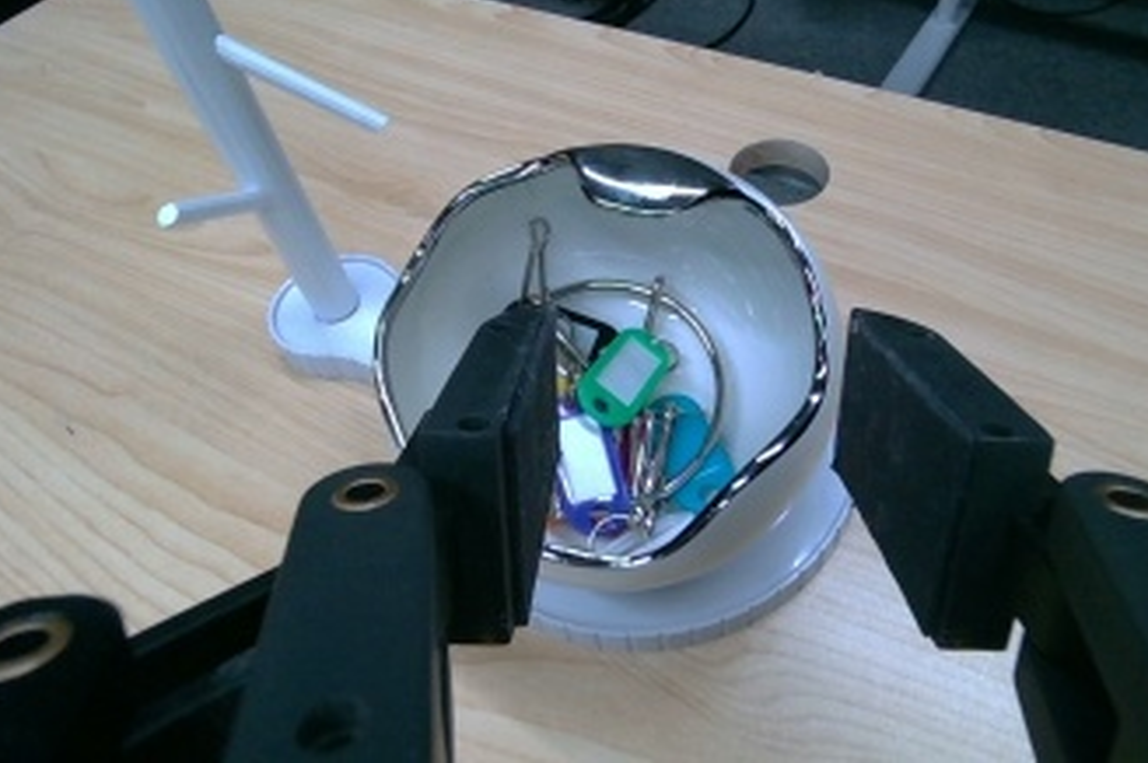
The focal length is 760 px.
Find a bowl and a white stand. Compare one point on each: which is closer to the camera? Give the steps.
Bowl: pixel (729, 351), depth: about 27.6 cm
White stand: pixel (334, 295), depth: about 31.6 cm
Depths: 27.6 < 31.6
Closer to the camera: bowl
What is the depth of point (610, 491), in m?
0.24
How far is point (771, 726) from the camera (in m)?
0.23
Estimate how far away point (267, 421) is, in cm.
31.3
